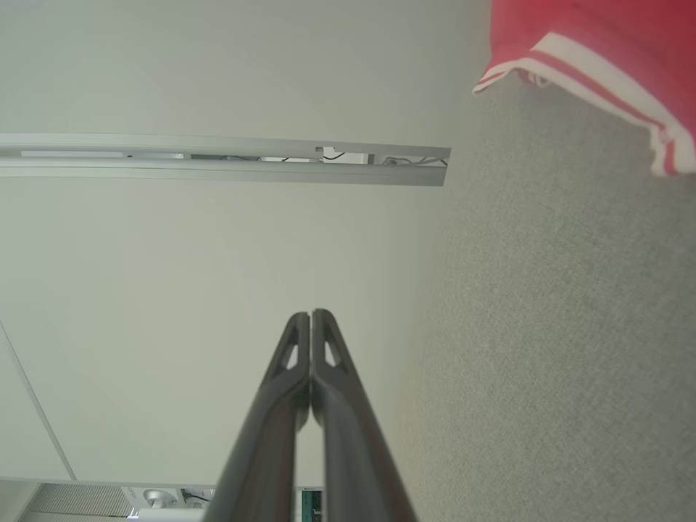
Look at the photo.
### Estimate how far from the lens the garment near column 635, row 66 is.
13.5cm.

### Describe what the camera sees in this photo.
A dark two-fingered gripper with its tips together points over a plain, pale surface next to a grey textured one. Red fabric with white striped trim lies on the grey area at the upper right. A long metal channel with some wires visible inside runs across the pale surface, and a few more fittings show along the bottom edge.

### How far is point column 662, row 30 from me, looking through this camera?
11.9cm.

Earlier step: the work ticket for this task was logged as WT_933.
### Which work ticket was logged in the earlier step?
WT_933

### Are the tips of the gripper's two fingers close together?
Yes, they are close together.

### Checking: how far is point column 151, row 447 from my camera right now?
94.9cm.

